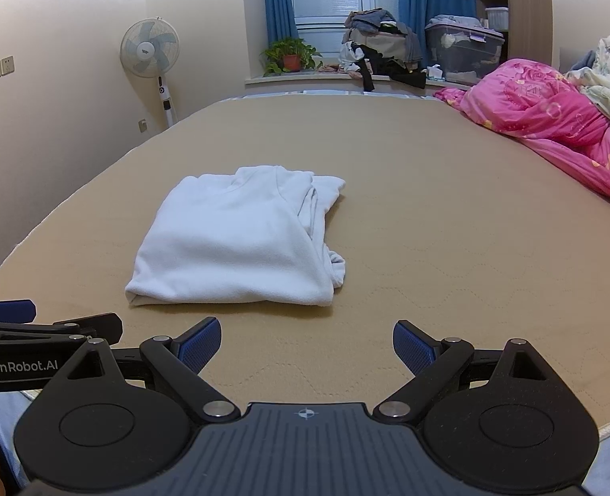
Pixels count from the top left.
Prompt: What distance is the spot at pixel <136, 182> from the camera at? In mm, please. Number only.
Response: 621

Prompt: What distance is the pink quilt at <549, 116> from the camera at? In mm, please. Number only.
Response: 653

Prompt: What distance is the spot at pixel <509, 198> from the camera at? In mm, please. Number only.
Response: 482

Prompt: What distance is the spot at pixel <451, 216> from the camera at? In mm, please. Number only.
Response: 434

